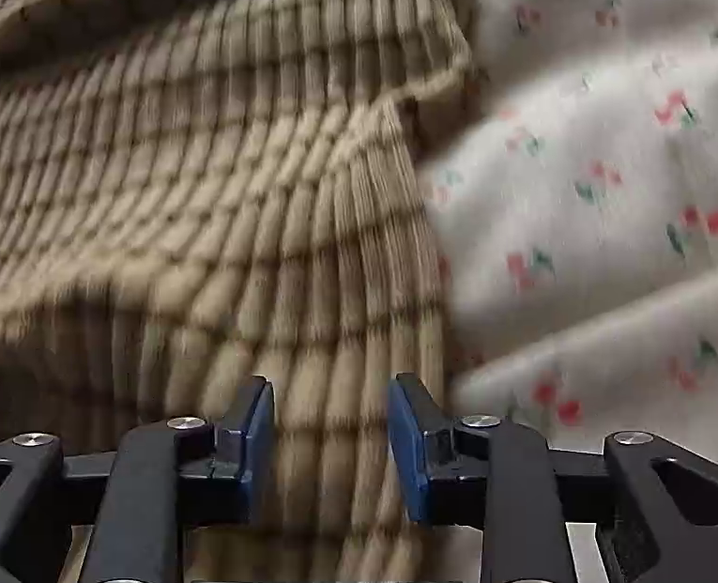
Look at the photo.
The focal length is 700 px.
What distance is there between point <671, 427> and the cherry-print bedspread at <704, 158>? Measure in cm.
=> ~7.7 centimeters
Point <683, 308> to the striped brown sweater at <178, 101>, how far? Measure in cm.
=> ~21.5 centimeters
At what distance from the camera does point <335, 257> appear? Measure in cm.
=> ~20.1 centimeters
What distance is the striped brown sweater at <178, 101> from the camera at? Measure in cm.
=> ~28.0 centimeters
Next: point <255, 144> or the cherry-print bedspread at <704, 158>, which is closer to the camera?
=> the cherry-print bedspread at <704, 158>
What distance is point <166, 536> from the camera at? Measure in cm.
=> ~6.9 centimeters
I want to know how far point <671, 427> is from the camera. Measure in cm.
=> ~14.8 centimeters
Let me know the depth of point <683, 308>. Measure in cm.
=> ~15.5 centimeters
